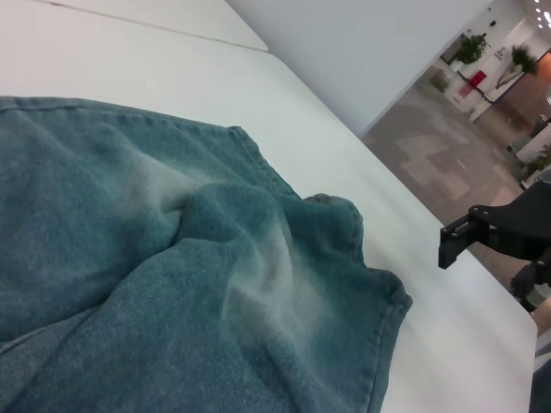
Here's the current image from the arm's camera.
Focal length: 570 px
[INFO] distance camera to the spot at pixel (17, 99): 377 millimetres
[INFO] farther of the spot at pixel (228, 109) and the spot at pixel (272, 295): The spot at pixel (228, 109)
[INFO] camera range gap the spot at pixel (355, 398) over the spot at pixel (69, 331): 138 millimetres
[INFO] farther item, the spot at pixel (375, 223) vs the spot at pixel (482, 91): The spot at pixel (482, 91)
